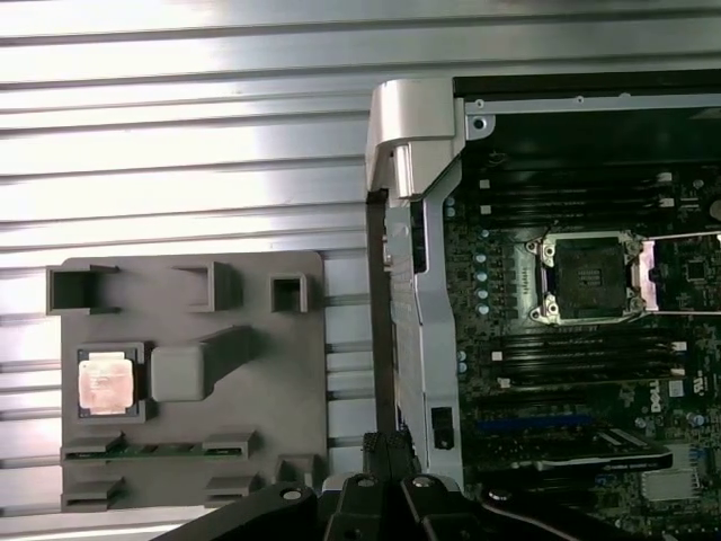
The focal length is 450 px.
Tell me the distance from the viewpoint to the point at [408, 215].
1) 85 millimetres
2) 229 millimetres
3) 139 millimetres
2) 229 millimetres
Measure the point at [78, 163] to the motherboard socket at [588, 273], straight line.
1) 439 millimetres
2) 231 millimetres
1) 439 millimetres
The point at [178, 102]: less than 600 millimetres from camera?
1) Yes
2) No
1) Yes
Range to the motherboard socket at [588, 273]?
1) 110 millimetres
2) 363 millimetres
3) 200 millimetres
2) 363 millimetres
